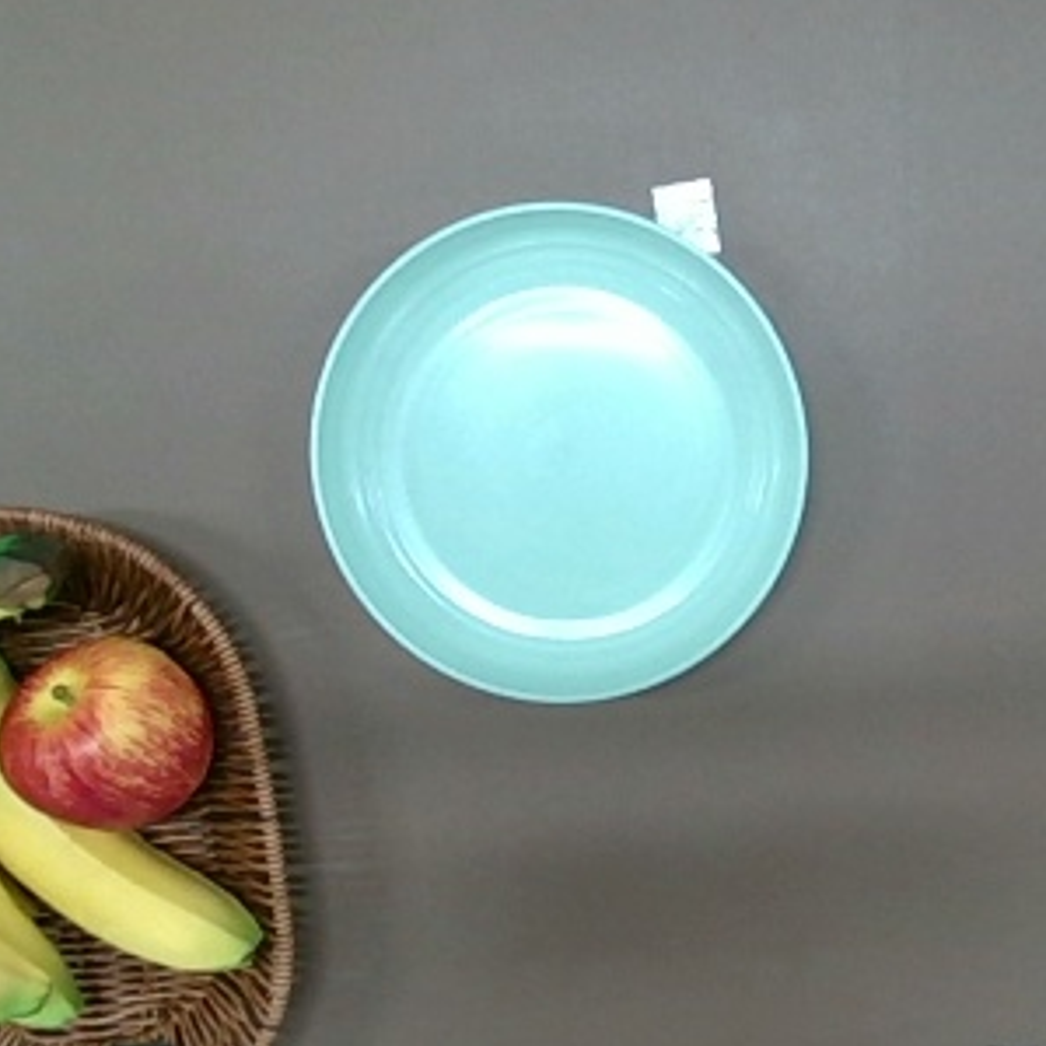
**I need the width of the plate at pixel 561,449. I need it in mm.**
That'd be about 199 mm.

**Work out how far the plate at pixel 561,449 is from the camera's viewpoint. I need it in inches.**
It's about 21.9 in away.

